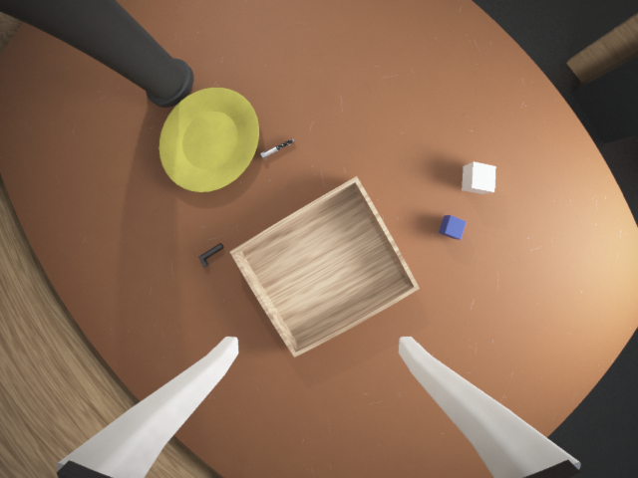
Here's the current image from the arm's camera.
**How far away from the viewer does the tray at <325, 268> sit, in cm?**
46.0

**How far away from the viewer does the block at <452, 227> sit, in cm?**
42.4

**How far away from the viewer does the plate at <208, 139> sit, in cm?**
45.7

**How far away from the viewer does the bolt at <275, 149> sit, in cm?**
44.8

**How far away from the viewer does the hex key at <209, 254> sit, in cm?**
46.1

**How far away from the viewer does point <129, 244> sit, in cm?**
47.5

